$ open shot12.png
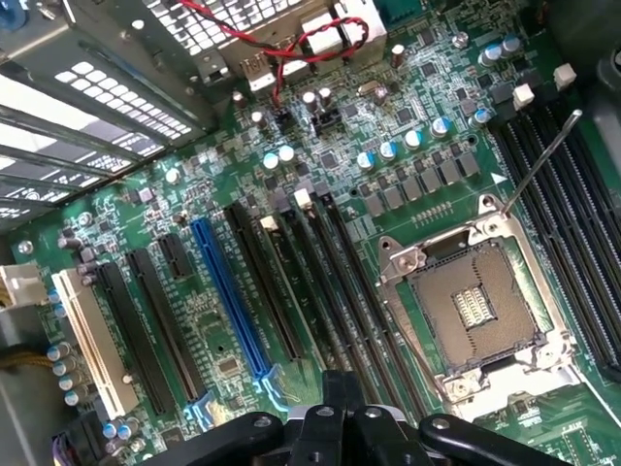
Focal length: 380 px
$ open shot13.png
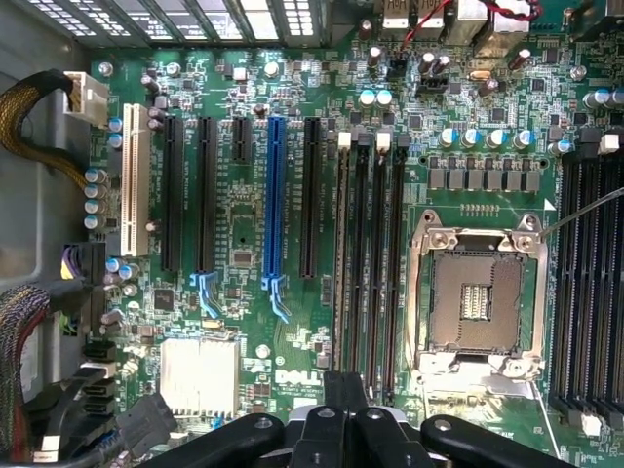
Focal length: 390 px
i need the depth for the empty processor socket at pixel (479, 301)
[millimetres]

219

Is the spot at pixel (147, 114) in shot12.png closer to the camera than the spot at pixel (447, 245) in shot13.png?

yes

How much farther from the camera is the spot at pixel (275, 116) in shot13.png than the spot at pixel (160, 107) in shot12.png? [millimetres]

59

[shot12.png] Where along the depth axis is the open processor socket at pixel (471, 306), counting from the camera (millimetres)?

200

